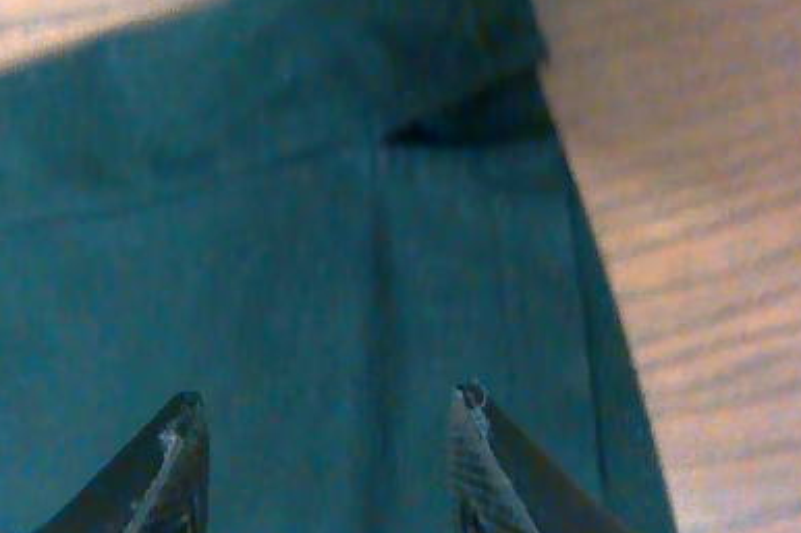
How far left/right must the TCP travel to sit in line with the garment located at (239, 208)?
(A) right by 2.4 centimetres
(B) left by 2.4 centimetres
B
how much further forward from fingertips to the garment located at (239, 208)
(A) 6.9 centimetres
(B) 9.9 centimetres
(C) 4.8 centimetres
B
